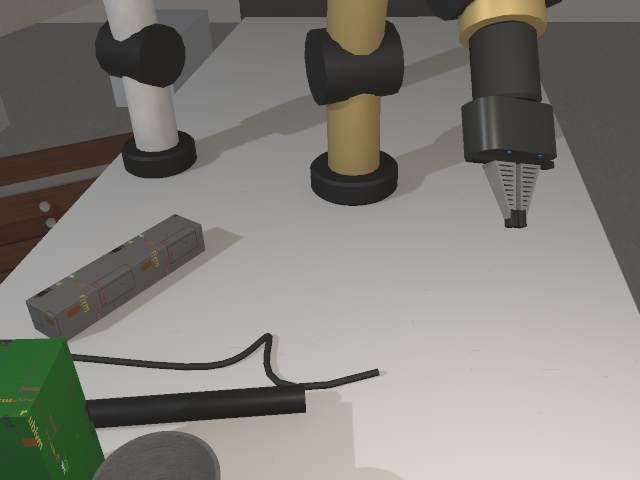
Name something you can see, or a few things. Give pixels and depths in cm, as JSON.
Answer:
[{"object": "box", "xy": [115, 278], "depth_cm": 70.2}]

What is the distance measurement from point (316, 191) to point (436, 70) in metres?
0.580

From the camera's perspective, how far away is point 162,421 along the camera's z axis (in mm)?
566

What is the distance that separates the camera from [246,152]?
3.437ft

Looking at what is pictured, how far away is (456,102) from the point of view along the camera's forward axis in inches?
47.10

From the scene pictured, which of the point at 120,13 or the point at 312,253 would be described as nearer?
the point at 312,253

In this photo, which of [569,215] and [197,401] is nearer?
[197,401]

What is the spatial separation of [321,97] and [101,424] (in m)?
0.471

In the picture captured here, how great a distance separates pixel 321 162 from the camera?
3.042ft

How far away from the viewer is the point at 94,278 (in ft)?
2.297

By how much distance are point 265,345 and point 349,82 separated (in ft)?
1.144

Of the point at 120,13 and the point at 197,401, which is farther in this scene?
the point at 120,13

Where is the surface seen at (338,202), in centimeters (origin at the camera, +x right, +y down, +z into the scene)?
(2.5, -5.1, 88.8)

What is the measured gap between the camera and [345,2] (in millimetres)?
752

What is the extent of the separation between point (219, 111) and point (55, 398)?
33.46 inches

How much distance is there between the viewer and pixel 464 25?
1.794ft

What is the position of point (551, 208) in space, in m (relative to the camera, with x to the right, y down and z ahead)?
(0.306, -0.042, 0.865)

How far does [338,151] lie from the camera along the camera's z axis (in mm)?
878
